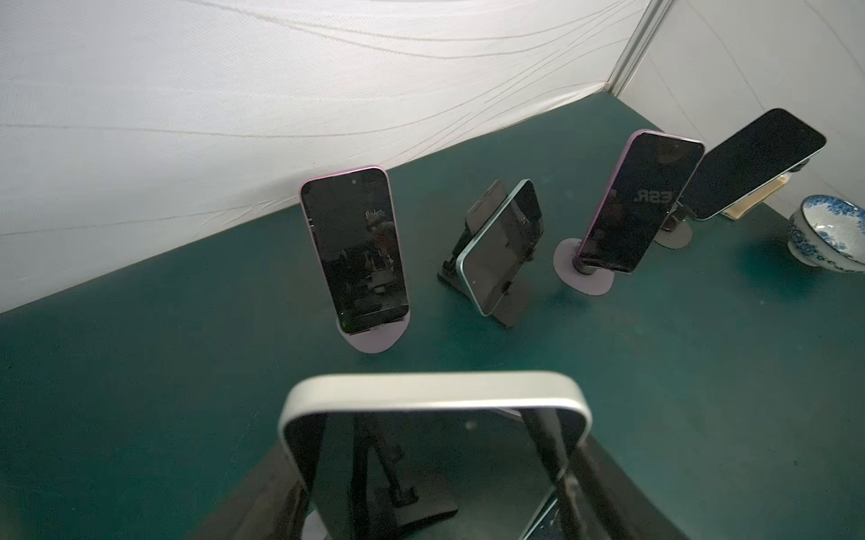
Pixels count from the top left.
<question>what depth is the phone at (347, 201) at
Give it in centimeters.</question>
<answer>25 centimeters</answer>
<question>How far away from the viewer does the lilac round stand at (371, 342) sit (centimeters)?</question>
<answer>35 centimeters</answer>
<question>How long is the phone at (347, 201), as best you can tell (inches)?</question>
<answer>6 inches</answer>
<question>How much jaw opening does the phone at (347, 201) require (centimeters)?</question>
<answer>7 centimeters</answer>
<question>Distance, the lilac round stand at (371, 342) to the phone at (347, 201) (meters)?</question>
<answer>0.17 meters</answer>
